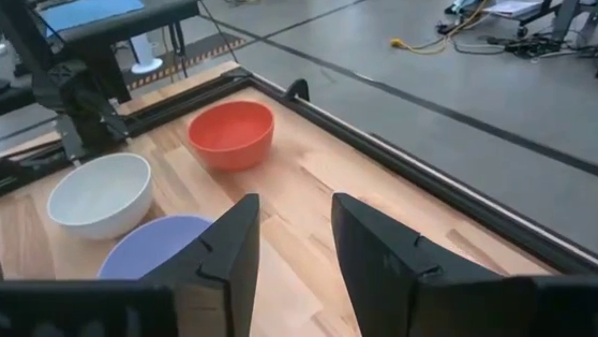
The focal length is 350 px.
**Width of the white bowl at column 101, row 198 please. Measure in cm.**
15.3 cm

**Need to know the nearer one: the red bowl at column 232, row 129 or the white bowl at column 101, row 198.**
the white bowl

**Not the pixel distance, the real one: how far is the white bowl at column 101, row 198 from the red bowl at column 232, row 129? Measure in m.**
0.254 m

